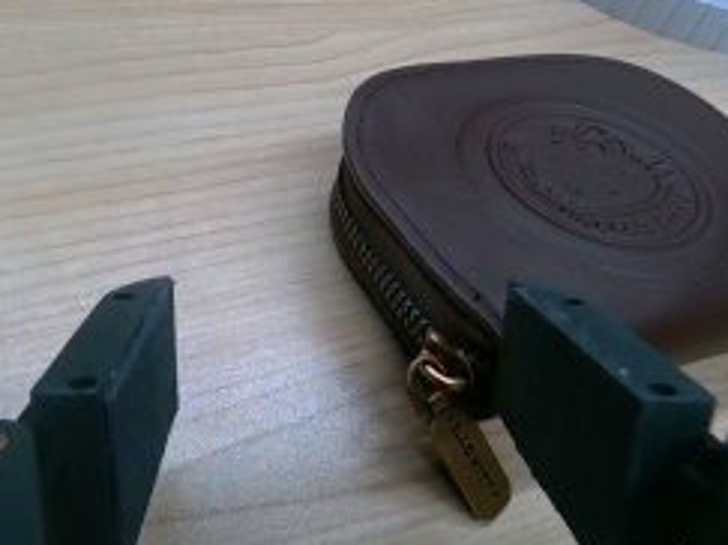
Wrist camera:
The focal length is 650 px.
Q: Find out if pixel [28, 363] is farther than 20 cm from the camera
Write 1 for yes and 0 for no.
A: 0
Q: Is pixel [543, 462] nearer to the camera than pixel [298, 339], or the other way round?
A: pixel [543, 462]
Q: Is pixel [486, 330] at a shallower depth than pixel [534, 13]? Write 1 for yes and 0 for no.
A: 1
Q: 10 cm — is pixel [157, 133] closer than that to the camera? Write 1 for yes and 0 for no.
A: 0
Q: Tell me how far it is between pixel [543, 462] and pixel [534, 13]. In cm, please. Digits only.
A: 20.7
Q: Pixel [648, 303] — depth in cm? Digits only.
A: 13.0
